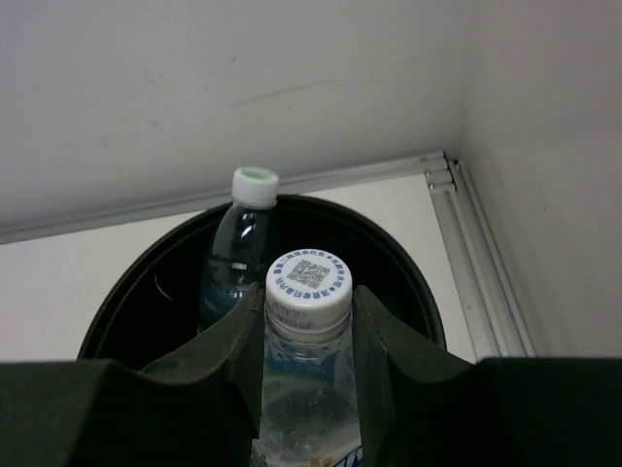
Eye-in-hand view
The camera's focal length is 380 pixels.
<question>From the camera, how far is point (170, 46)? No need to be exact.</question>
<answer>I'd estimate 53 centimeters.</answer>
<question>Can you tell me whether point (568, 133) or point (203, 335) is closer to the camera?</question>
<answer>Point (203, 335), I think.</answer>
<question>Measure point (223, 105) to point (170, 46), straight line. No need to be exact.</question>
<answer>I get 11 centimeters.</answer>
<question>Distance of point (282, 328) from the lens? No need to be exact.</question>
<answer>Looks like 12 centimeters.</answer>
